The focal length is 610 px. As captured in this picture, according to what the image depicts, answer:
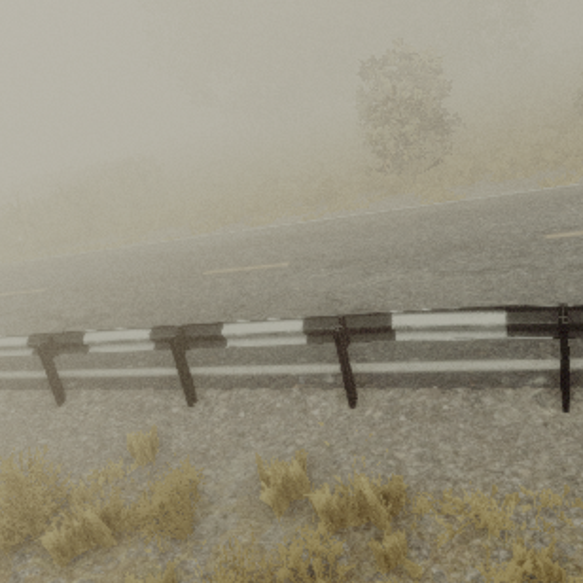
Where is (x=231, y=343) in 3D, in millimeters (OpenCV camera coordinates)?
(-697, 576, 6857)

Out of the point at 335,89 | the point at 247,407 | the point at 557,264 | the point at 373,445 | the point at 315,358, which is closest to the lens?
the point at 373,445

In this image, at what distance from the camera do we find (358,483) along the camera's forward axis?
462 centimetres

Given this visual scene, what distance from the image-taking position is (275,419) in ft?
21.0

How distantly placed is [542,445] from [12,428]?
19.9 feet

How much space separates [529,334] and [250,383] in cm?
307

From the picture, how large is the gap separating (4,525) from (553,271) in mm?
6722

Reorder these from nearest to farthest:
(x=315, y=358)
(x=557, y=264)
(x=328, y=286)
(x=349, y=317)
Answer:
(x=349, y=317) → (x=315, y=358) → (x=557, y=264) → (x=328, y=286)

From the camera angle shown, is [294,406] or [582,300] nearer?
[294,406]

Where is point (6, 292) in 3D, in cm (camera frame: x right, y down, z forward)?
(-663, 0, 1360)

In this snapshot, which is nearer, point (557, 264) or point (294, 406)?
point (294, 406)

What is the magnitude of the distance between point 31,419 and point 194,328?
261 cm

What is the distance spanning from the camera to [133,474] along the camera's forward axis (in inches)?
236

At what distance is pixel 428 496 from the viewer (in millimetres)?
4856

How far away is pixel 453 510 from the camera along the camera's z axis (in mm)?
4578

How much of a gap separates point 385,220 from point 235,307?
4500mm

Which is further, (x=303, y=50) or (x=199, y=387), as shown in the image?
(x=303, y=50)

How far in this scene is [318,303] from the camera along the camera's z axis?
8619 mm

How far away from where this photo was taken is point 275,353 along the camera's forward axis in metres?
7.53

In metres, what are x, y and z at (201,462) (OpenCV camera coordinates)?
(-0.90, 1.65, 5.93)
